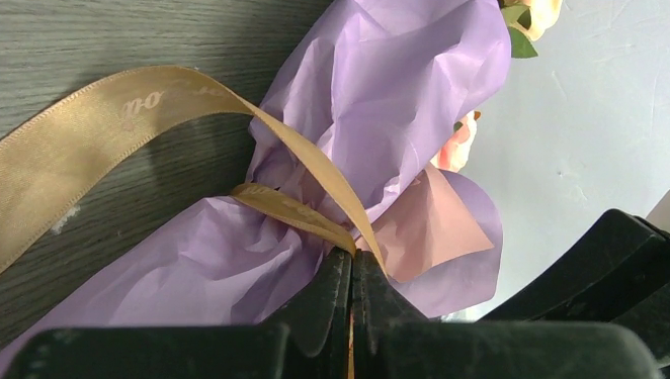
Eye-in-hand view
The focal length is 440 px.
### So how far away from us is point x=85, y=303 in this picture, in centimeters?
Its depth is about 13.1 cm.

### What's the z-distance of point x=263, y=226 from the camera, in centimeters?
That's 15.8 cm.

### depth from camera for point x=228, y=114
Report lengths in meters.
About 0.201 m.

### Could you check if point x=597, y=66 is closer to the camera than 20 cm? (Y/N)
N

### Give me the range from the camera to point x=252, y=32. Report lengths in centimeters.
21.6 cm.

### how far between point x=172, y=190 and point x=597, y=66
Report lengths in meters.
I'd say 0.546 m.

